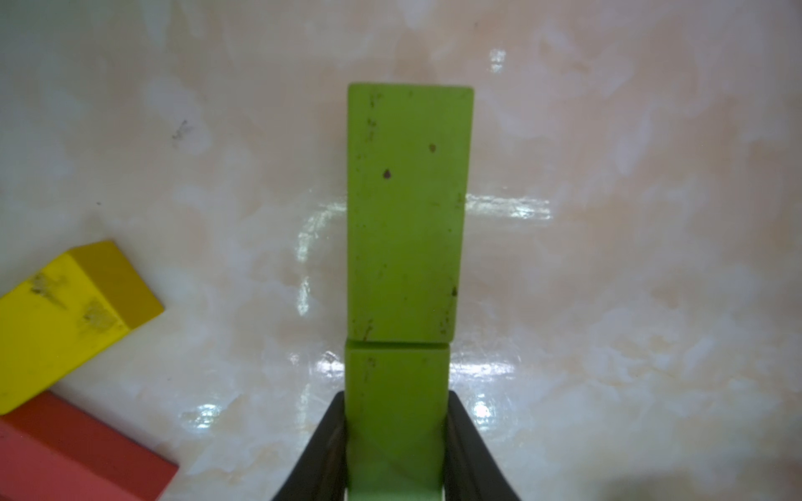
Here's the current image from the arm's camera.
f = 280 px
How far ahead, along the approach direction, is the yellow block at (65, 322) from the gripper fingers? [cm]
0.9 cm

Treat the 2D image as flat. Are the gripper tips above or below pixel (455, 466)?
above

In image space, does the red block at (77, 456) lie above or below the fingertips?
below

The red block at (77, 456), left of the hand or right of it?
left

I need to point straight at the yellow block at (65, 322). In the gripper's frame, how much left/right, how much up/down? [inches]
4.3 in left, then 1.0 in up

